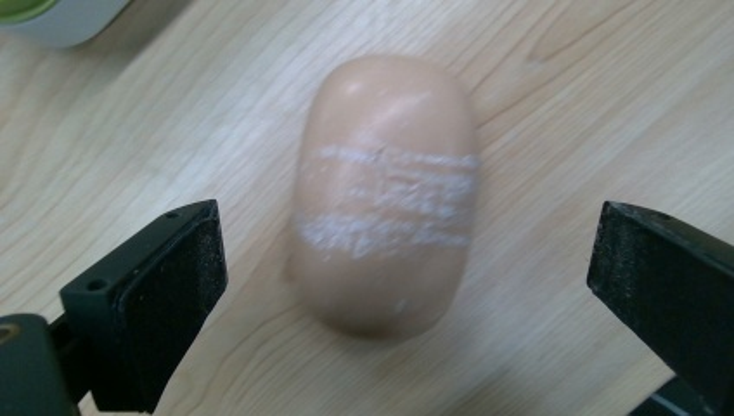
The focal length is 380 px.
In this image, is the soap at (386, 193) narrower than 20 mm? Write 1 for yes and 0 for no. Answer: 0
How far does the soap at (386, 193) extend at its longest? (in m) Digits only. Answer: 0.086
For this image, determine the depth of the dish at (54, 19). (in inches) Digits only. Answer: 4.2
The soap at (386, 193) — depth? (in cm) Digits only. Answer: 10.7
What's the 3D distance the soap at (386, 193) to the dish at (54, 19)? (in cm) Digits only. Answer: 10.8
